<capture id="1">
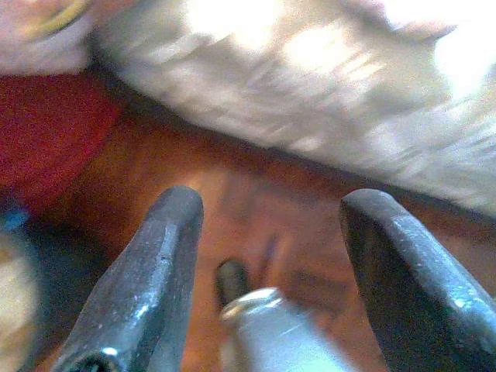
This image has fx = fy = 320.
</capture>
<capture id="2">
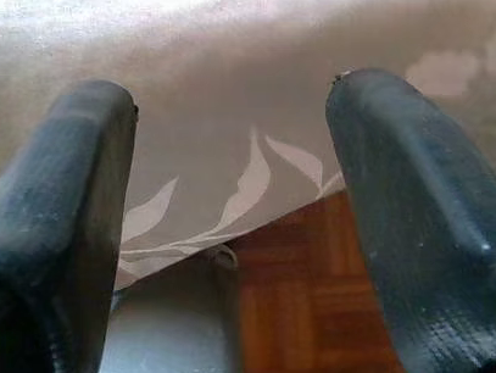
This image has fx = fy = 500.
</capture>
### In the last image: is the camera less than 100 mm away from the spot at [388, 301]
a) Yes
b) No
a)

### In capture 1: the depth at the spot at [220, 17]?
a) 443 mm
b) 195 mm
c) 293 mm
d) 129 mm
c)

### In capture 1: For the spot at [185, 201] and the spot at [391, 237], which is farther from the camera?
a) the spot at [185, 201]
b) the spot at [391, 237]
a)

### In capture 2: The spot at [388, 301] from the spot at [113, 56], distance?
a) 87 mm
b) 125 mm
a)

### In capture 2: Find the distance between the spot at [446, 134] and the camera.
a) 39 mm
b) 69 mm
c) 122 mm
b)

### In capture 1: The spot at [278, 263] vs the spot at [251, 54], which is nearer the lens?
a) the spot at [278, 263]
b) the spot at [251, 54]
b)

